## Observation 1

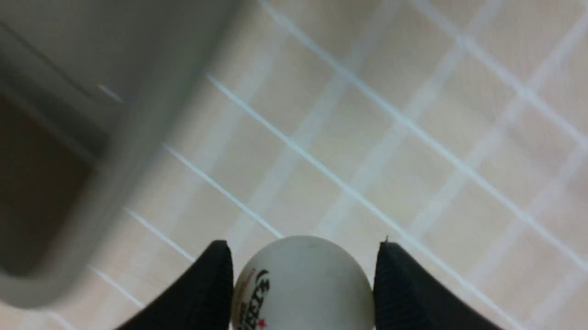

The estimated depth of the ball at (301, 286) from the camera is 97mm.
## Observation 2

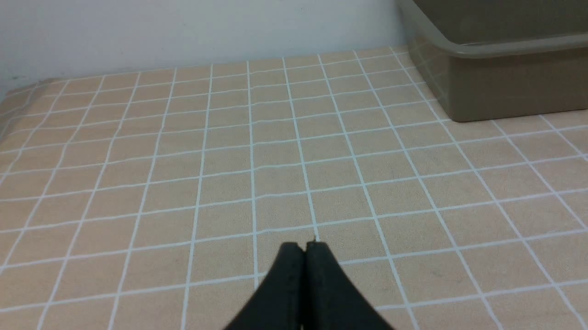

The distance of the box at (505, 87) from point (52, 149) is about 441mm.
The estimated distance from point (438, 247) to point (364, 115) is 178mm.
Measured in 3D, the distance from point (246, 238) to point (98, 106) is 286mm.
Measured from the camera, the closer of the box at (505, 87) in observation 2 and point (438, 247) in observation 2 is point (438, 247) in observation 2.
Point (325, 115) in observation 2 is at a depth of 438mm.
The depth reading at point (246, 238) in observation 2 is 317mm.
